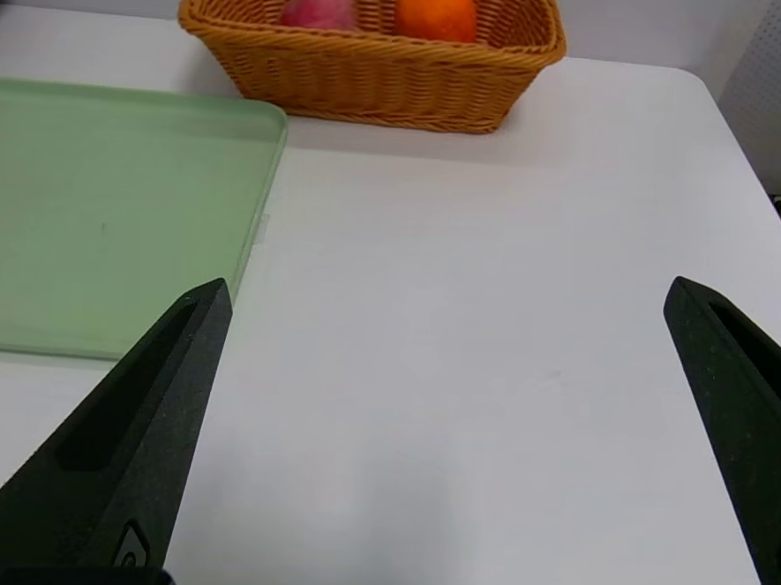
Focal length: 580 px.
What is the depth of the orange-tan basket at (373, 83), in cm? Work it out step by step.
True span ≈ 24.7 cm
Edges: (222, 67), (545, 67)
Apparent span = 545 - 222 = 323 px
Distance = focal length * true span / apparent span = 580 * 24.7 / 323 = 44.4 cm
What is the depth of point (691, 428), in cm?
32.2
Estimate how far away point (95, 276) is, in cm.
36.1
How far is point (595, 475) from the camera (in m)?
0.299
